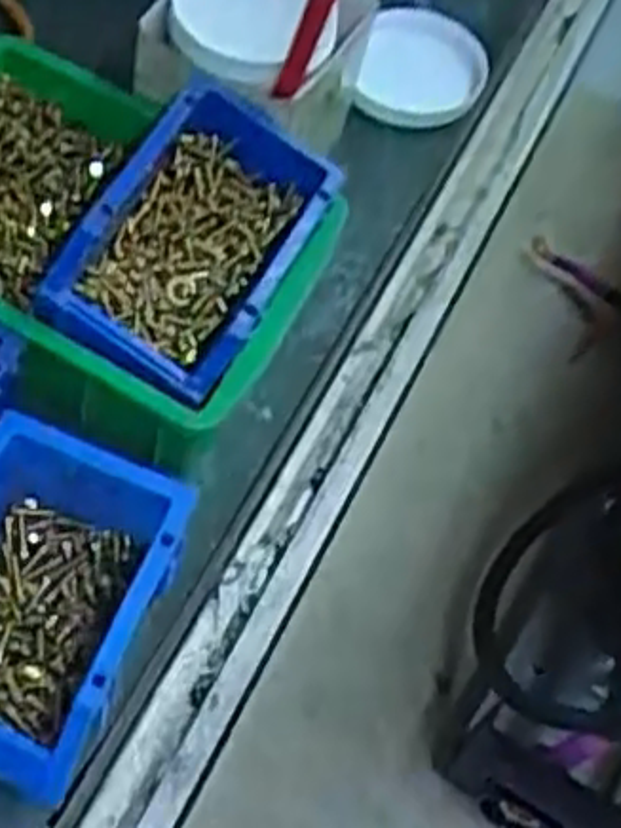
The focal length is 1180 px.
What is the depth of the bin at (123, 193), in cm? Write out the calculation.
Edges: (274, 122), (108, 360)
Actual span ~ 16.3 cm
Span in the image = sqrt((274 - 108)**2 + (360 - 122)**2) = 290 px
Depth = focal length * actual span / span in the image = 1180 * 16.3 / 290 = 66.3 cm
